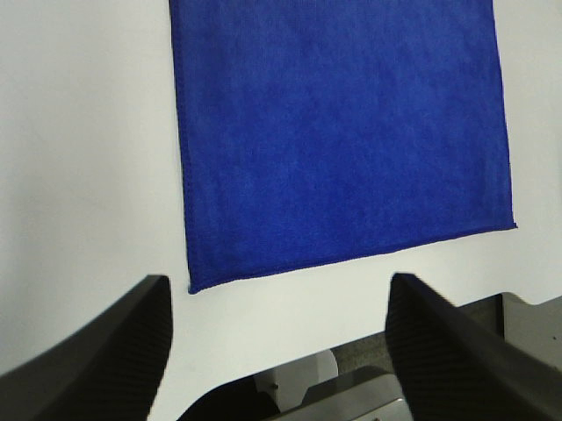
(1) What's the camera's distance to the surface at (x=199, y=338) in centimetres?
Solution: around 25.3 cm
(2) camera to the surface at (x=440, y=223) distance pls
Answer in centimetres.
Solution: around 37.4 cm
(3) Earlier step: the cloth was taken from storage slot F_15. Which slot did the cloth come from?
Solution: The cloth came from storage slot F_15.
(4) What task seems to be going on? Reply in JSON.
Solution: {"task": "handling or folding a cloth on a table"}
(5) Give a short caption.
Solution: Blue cloth laid flat on a white surface
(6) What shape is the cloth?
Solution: Roughly rectangular
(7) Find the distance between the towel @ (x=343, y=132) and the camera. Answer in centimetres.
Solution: around 32.0 cm
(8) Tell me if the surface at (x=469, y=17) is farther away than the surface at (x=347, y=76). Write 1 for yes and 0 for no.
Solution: 1
